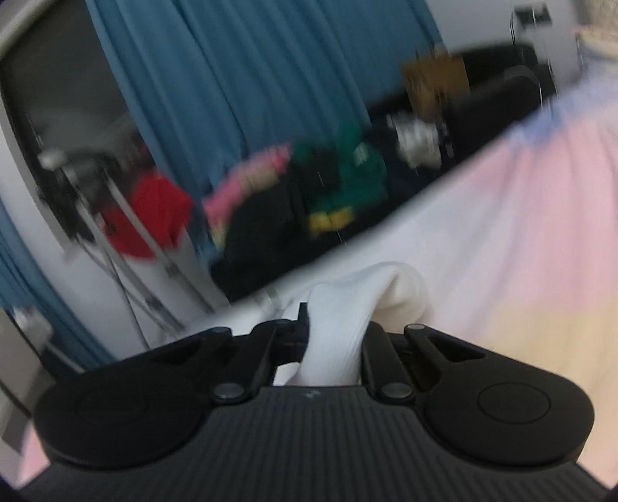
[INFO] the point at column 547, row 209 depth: 223 millimetres.
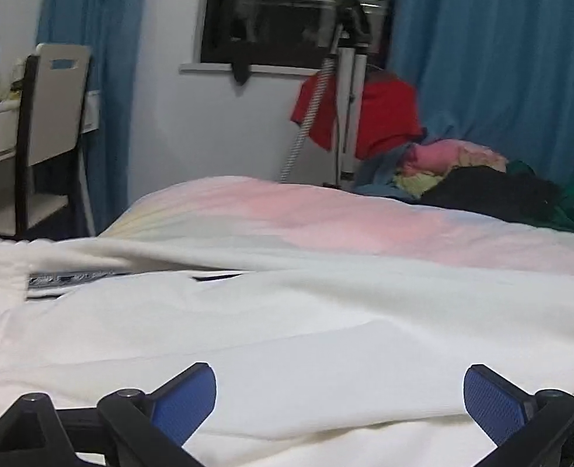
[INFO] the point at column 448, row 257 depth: 565 millimetres.
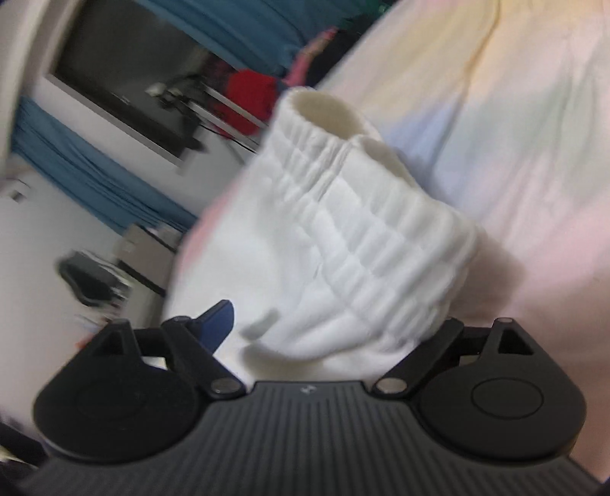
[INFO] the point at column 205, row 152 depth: 1919 millimetres.
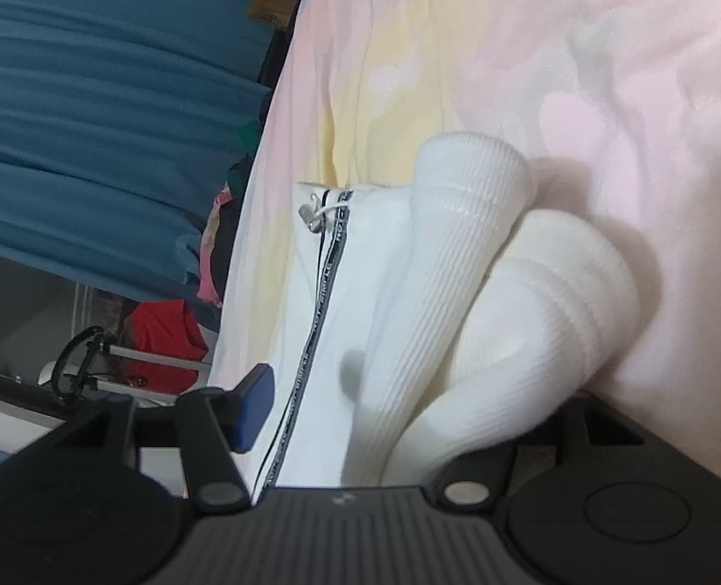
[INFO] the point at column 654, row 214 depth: 87 millimetres.
